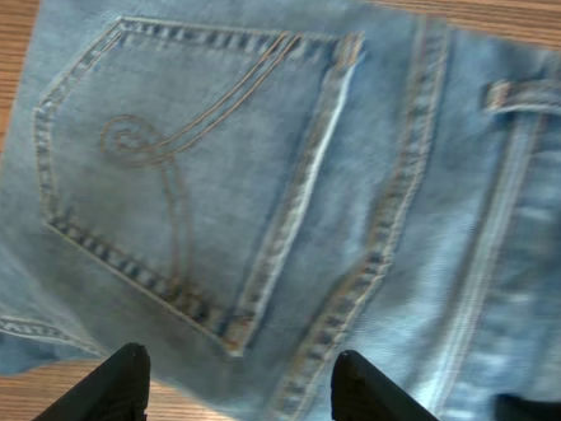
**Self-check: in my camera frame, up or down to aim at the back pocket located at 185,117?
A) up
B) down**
A) up

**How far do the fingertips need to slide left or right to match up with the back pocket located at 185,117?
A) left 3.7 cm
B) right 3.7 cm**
A) left 3.7 cm

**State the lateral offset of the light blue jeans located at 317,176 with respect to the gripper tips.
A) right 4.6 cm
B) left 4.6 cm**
A) right 4.6 cm

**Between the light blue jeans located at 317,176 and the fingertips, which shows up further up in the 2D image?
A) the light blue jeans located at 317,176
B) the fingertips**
A) the light blue jeans located at 317,176

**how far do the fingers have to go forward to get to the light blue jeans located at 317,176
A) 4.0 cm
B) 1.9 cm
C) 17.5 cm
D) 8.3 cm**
C) 17.5 cm

